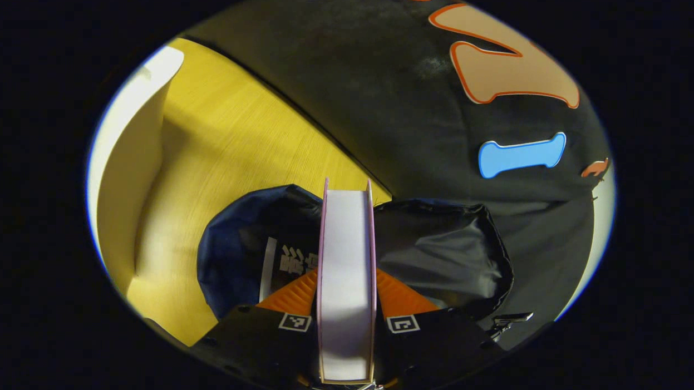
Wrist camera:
The photo places the black cloth wall at 383,93 at a depth of twenty-four centimetres.
The photo places pixel 404,110 at a depth of twenty-six centimetres.
The photo places the yellow wooden table at 227,160 at a depth of twenty-two centimetres.
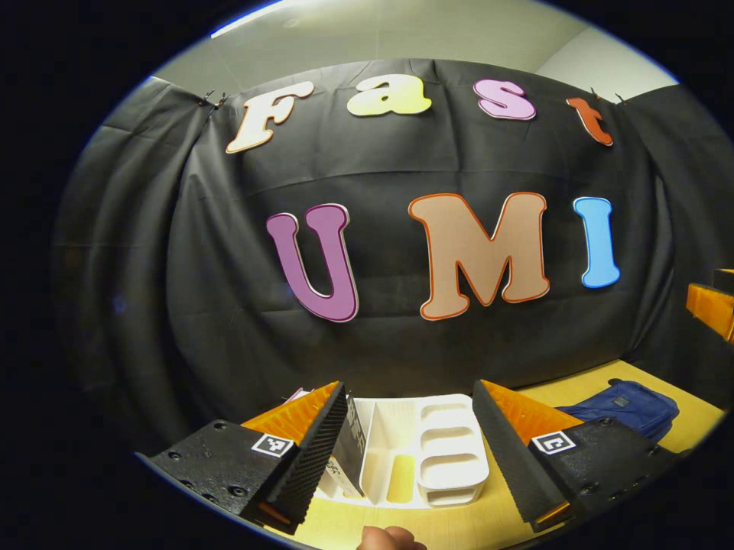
The photo places the white bookshelf at 420,451 at a depth of twenty-six centimetres.
The photo places pixel 332,286 at a depth of fifty-two centimetres.
The photo places pixel 532,440 at a depth of five centimetres.
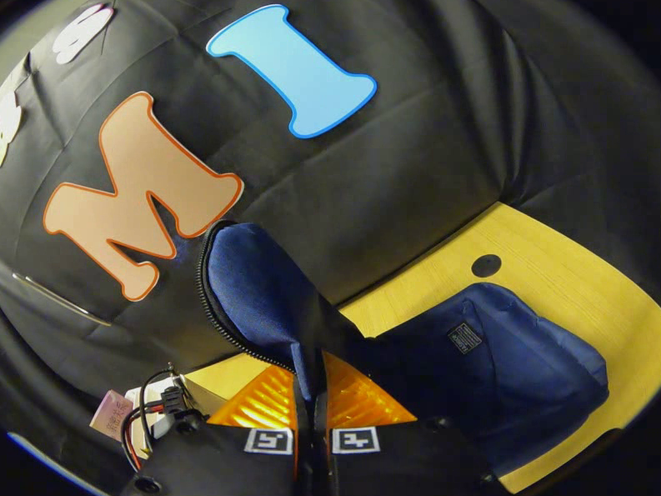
The photo places pixel 90,234 at a depth of thirty-three centimetres.
The photo places pixel 240,62 at a depth of twenty-eight centimetres.
The photo places pixel 368,391 at a depth of ten centimetres.
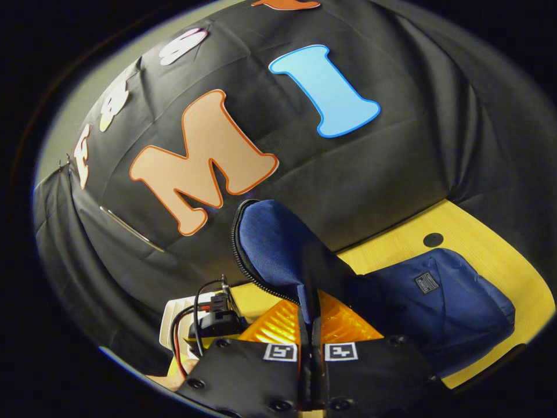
The photo places the yellow wooden table at 404,249 at a depth of thirty-five centimetres.
The photo places pixel 447,149 at a depth of thirty centimetres.
The photo places pixel 247,198 at a depth of forty-two centimetres.
